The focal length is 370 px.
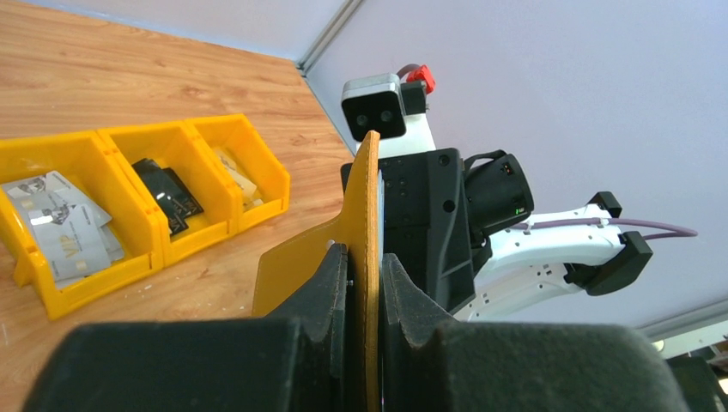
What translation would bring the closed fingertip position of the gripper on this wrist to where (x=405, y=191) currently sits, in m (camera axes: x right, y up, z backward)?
(0.025, 0.031, -0.106)

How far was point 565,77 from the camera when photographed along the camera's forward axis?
76.0 centimetres

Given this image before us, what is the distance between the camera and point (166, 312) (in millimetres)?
460

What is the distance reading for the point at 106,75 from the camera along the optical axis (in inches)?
23.23

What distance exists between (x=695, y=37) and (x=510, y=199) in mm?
629

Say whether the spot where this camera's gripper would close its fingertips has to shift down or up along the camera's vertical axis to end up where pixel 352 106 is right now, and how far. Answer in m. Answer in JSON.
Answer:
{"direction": "up", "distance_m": 0.090}

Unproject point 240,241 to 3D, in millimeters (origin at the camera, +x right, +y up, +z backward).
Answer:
(-208, -51, -592)

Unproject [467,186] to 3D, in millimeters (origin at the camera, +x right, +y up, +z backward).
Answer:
(84, 20, -323)

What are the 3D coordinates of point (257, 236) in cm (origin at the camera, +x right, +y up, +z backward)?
(-19.0, -4.5, -62.1)

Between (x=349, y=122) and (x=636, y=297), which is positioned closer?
(x=349, y=122)

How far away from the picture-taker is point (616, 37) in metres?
0.701

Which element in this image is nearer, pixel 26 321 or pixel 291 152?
pixel 26 321

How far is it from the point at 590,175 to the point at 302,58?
80.7 centimetres

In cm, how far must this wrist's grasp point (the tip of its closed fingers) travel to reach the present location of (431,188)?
10.2

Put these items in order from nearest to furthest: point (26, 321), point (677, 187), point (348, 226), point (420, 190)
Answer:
point (348, 226) < point (420, 190) < point (26, 321) < point (677, 187)

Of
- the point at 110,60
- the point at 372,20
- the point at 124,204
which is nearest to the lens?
the point at 124,204

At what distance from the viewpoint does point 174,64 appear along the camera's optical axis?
70.7cm

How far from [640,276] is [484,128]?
0.449 m

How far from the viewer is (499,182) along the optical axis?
316 millimetres

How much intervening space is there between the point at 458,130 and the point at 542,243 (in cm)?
54.7

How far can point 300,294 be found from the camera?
0.320 feet

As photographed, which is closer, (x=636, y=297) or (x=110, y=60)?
(x=110, y=60)

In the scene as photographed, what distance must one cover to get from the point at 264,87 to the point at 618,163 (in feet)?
2.565

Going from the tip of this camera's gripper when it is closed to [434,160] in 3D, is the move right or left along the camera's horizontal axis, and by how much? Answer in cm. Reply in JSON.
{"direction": "right", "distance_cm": 4.3}

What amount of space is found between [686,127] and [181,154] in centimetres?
86.9

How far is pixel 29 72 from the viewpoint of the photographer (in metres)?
0.507

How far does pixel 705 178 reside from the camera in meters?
0.667
